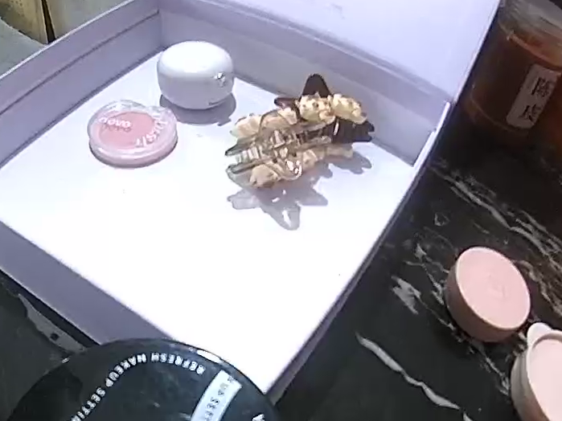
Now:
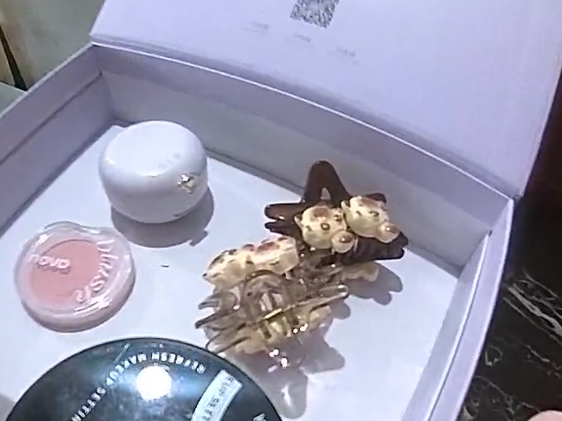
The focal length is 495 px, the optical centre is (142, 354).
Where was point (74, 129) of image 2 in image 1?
[133, 47]
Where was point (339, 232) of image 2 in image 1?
[325, 110]
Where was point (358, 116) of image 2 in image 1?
[342, 46]
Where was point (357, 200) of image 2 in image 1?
[338, 95]
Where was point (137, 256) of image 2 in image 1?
[179, 128]
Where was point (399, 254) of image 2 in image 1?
[367, 138]
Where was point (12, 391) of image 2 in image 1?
[78, 204]
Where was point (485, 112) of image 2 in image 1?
[431, 48]
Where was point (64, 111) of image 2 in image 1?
[129, 32]
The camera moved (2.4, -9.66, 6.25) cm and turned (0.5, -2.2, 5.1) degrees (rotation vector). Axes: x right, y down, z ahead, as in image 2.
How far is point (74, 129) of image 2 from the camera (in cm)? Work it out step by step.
Same point in image 1: (133, 47)
Lens distortion: too large to triangulate
Depth ≈ 25.3 cm
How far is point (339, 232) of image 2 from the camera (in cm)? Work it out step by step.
Same point in image 1: (325, 110)
Lens distortion: too large to triangulate
Depth ≈ 17.4 cm
